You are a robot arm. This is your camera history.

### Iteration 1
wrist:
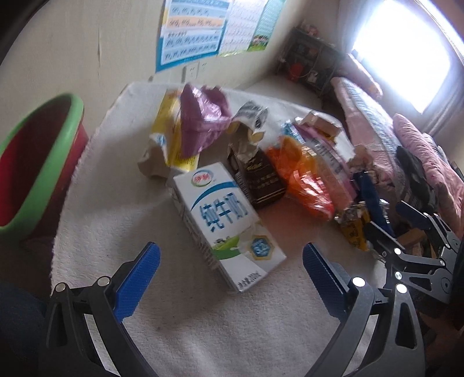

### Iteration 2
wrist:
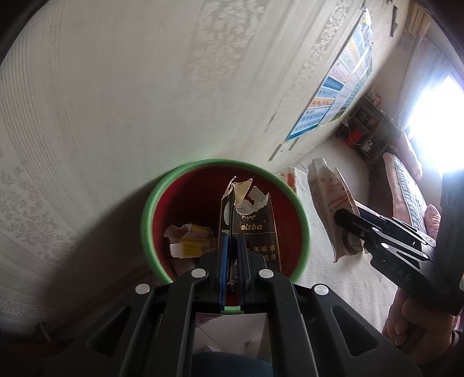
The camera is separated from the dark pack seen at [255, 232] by 13.6 cm.
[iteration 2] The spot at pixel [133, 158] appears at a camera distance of 18.5 cm.
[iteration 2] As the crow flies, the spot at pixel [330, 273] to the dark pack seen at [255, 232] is 26.0 cm.
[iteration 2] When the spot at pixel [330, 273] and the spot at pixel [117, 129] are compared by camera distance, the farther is the spot at pixel [330, 273].
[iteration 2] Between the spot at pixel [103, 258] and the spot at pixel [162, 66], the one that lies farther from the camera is the spot at pixel [103, 258].
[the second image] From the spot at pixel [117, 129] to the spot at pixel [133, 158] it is 5.0 cm.
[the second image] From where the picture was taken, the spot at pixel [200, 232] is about 32.2 cm away.
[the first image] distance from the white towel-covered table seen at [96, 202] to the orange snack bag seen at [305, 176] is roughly 21.7 cm
